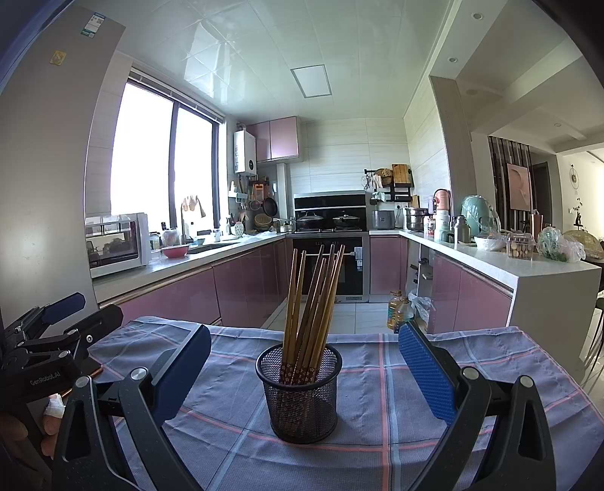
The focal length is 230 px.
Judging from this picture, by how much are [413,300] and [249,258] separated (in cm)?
130.1

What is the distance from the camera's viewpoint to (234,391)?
0.29 m

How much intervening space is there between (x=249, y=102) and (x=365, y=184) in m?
1.70

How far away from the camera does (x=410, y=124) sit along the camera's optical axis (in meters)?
2.21

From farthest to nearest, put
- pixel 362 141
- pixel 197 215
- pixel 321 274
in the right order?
pixel 362 141, pixel 197 215, pixel 321 274

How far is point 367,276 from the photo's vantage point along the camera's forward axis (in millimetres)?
2384

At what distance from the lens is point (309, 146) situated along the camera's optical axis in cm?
278.5

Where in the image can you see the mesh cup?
(300,393)

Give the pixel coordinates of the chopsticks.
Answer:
[313, 302]

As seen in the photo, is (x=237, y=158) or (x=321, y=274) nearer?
(x=321, y=274)

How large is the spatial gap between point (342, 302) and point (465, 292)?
5.770ft

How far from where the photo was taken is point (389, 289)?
2.37 metres

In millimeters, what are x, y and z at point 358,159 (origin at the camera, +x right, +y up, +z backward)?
(706, 1300, -2685)

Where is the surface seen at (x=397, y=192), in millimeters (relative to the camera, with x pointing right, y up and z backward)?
(1171, 862, -2619)

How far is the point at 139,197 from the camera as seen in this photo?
131.6 centimetres

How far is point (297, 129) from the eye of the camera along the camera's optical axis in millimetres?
2522

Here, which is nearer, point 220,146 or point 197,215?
point 197,215

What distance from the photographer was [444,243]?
3.706 ft

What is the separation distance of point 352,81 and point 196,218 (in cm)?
187.3
